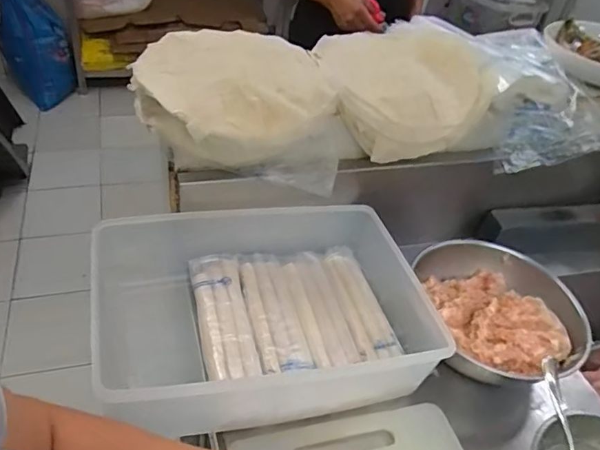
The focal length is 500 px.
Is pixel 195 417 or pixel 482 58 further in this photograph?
pixel 482 58

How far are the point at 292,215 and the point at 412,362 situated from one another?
0.257 m

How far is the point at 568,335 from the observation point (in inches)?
25.49

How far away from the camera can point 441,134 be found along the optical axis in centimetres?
67.8

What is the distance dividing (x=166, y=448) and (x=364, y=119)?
1.468ft

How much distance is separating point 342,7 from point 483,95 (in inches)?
27.38

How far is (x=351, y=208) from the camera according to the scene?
2.327ft

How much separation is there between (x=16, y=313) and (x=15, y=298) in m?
0.060

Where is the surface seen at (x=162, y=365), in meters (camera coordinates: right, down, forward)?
(-0.168, 0.169, 0.587)

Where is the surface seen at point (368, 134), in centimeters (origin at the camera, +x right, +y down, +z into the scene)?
(8.7, -11.9, 65.7)

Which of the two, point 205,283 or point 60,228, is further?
point 60,228

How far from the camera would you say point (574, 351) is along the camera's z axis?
2.079ft

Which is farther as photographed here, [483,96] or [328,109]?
[483,96]

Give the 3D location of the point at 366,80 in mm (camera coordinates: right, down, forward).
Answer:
(84, -189, 660)

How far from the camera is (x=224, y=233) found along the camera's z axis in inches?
26.83

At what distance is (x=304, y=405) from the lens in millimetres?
542

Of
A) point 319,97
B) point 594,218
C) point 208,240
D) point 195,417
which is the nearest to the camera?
point 195,417

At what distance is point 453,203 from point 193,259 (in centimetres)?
41.6

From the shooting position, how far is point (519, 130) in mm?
745

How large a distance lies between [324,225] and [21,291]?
4.926ft

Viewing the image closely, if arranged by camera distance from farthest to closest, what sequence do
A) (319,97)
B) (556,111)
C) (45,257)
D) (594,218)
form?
(45,257) > (594,218) > (556,111) > (319,97)

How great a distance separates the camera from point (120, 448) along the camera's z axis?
40.3 cm

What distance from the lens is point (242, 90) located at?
0.574 m
